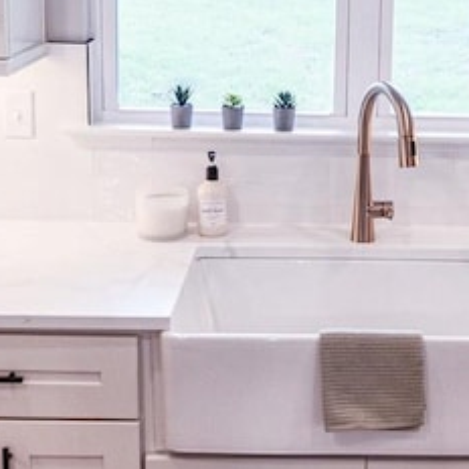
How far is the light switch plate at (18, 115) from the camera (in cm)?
246.7
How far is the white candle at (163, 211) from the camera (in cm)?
238.5
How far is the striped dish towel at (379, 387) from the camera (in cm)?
193.8
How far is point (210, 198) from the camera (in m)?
2.410
